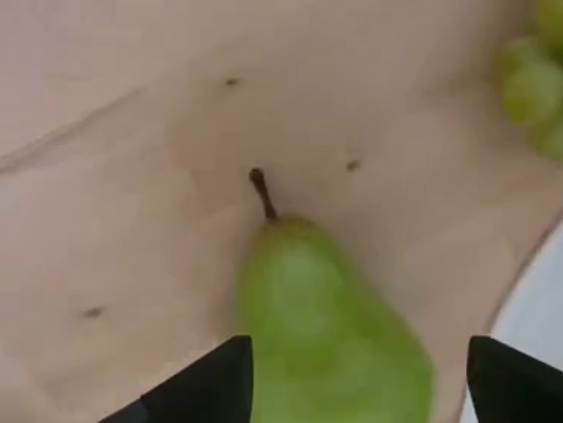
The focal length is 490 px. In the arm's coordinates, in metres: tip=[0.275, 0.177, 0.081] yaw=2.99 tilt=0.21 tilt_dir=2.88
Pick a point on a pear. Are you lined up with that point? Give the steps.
Pear: at (344, 369)
Where the gripper would land: (315, 285)
Gap right in the image ≈ 0.007 m
Gap up in the image ≈ -0.023 m
Image right, in the arm's axes = (cos(yaw), sin(yaw)) = (cos(2.99), sin(2.99)) = (-0.989, 0.151)
Image up, in the arm's axes = (-sin(yaw), cos(yaw)) = (-0.151, -0.989)
Move = gap right × image right + gap up × image up = 0.007 × (-0.989, 0.151) + (-0.023) × (-0.151, -0.989) = (-0.003, 0.024) m
Goal = tip + move = (0.275, 0.177) + (-0.003, 0.024) = (0.272, 0.201) m
Distance to move = √((-0.003)² + 0.024²) = 0.024 m
Lined up (within 0.02 m)? 0.024 ≥ 0.02, so no
